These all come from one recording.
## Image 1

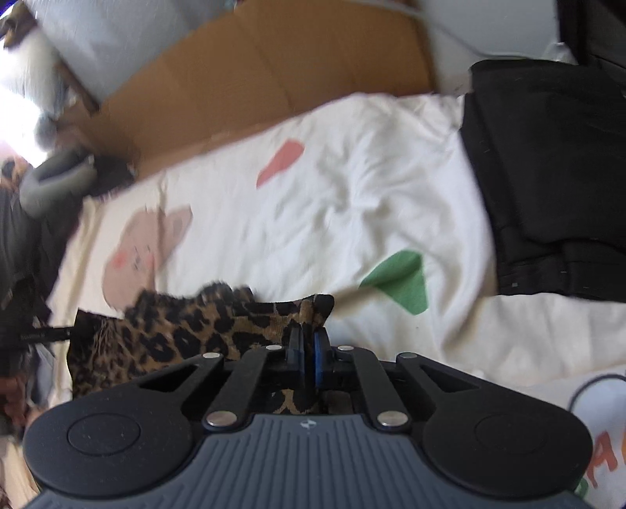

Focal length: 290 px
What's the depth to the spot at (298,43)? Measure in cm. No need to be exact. Approximately 32 cm.
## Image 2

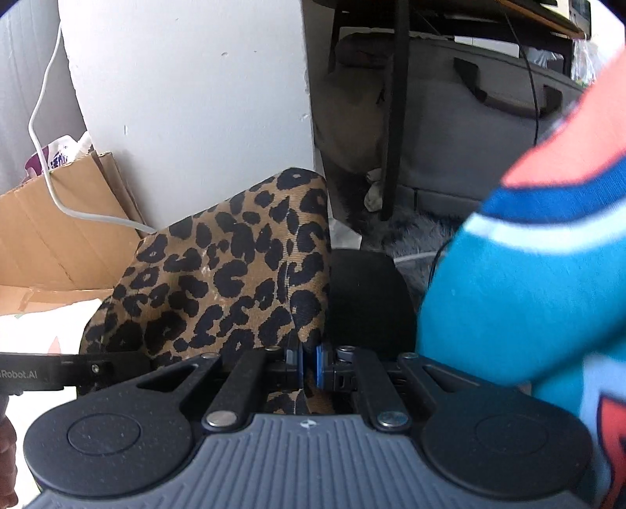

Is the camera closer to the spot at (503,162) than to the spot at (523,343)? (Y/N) N.
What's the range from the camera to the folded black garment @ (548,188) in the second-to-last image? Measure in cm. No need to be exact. Approximately 15 cm.
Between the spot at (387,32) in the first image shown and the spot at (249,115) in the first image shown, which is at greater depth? The spot at (249,115) in the first image shown.
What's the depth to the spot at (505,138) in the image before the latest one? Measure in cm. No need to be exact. Approximately 19 cm.
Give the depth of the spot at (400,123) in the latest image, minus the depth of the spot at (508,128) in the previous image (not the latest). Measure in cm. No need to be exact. 16 cm.
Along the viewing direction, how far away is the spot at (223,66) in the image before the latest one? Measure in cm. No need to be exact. Approximately 38 cm.
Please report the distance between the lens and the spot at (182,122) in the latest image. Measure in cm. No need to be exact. Approximately 22 cm.
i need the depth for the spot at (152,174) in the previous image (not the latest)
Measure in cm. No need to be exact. Approximately 59 cm.
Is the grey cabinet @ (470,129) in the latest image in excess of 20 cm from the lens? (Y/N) Y.
